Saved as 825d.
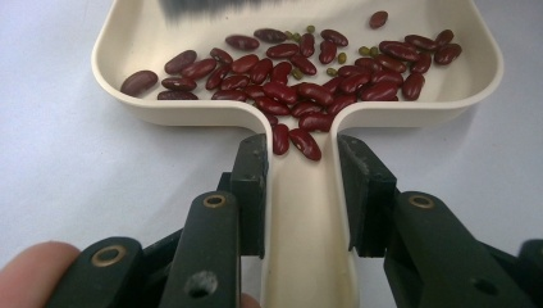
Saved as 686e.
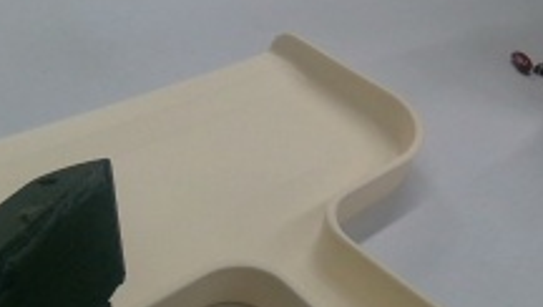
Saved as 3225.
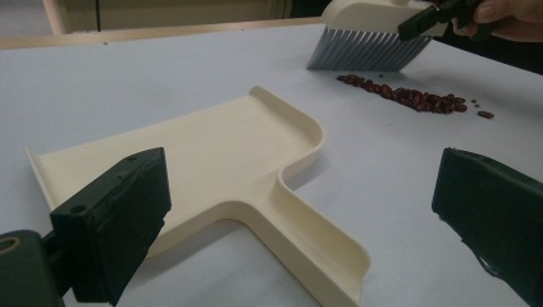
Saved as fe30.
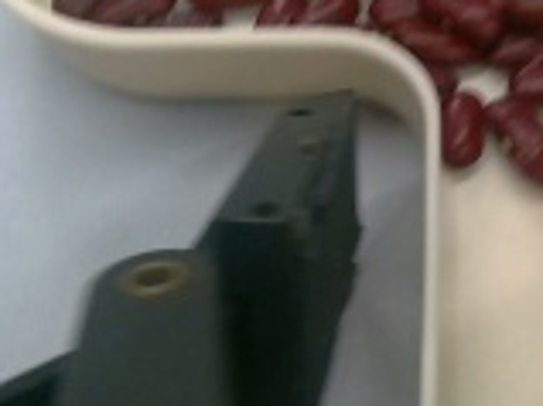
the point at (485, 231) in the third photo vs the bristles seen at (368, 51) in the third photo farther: bristles seen at (368, 51) in the third photo
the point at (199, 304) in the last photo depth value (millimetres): 66
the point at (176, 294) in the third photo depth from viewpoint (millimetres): 121
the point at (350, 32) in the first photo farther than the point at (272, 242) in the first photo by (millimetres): 55
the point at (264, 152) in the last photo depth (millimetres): 87
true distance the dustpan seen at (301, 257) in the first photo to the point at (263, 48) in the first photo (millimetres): 102
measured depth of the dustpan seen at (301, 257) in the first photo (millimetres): 87
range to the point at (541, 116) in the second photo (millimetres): 249
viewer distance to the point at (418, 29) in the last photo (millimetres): 111
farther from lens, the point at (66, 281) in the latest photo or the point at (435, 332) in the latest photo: point at (66, 281) in the latest photo
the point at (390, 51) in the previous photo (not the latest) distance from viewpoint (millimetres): 351
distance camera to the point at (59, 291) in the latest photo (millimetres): 126
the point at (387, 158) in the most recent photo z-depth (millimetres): 109
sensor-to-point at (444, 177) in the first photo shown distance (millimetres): 124
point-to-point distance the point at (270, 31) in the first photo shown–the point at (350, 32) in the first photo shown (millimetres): 42
